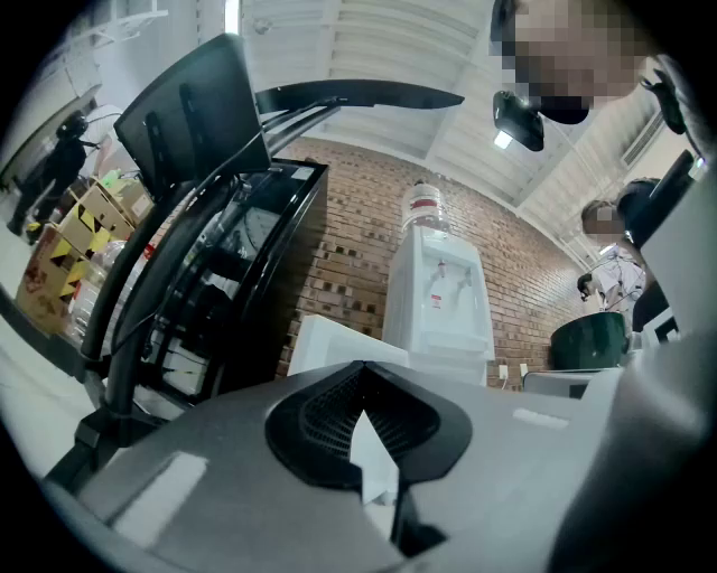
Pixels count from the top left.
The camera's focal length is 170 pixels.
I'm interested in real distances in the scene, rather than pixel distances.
**what is distance between point (276, 317) and point (453, 275)**
Around 613mm.

**Figure out the depth difference between point (297, 323) and the closer dispenser at (438, 297)**
Around 230mm.

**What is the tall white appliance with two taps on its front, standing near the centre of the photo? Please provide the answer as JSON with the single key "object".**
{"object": "water dispenser"}

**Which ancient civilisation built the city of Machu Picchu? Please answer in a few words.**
The Inca civilisation.

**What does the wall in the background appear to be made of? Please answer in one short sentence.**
The wall appears to be made of brick.

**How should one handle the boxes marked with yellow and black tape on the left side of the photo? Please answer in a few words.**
Lift them from beneath with both hands.

**Could you tell me how far apart the dispenser at (438, 297) and point (392, 326) really are?**
Around 181mm.

